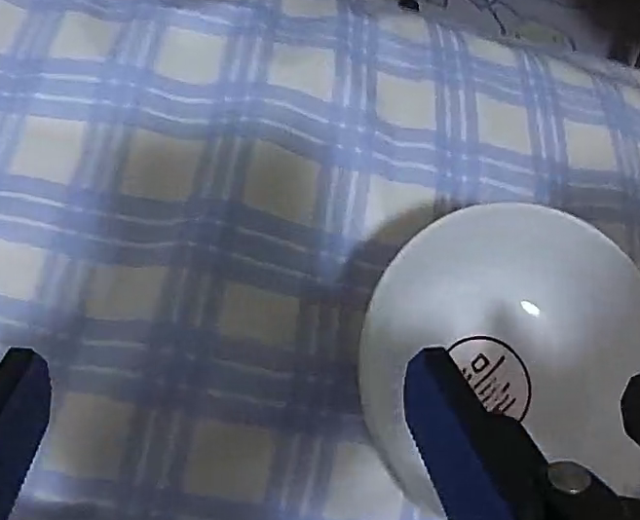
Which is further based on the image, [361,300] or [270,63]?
[270,63]

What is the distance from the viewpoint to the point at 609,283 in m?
0.204

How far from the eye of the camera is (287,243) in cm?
22.8

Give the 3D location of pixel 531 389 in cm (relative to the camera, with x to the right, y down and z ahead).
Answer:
(8.3, 5.1, 22.0)

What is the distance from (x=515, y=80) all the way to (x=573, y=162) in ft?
0.171

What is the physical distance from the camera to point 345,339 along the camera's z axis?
0.221m

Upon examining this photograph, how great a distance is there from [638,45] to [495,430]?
106.4 cm

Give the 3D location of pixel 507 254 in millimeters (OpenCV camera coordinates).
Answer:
(68, -1, 211)

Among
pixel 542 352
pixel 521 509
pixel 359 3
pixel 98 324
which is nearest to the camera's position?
pixel 521 509

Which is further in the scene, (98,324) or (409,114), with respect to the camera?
(409,114)

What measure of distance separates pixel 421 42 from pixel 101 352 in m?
0.209

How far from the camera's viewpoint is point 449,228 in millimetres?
194

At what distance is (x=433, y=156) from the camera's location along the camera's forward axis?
25.7 cm

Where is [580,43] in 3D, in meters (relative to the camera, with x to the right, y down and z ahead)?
(0.442, -0.341, 0.883)

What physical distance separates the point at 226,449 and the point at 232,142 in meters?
0.119

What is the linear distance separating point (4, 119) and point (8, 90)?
0.015 meters

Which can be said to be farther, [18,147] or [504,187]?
[504,187]

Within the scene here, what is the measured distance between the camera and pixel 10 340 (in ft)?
0.644

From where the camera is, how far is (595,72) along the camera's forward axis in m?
0.321

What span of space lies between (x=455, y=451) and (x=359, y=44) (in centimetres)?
22.2

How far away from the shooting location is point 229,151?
0.769ft

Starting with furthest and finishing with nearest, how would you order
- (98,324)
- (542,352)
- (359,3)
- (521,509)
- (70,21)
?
(359,3) > (70,21) > (542,352) > (98,324) > (521,509)

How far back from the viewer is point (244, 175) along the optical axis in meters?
0.232
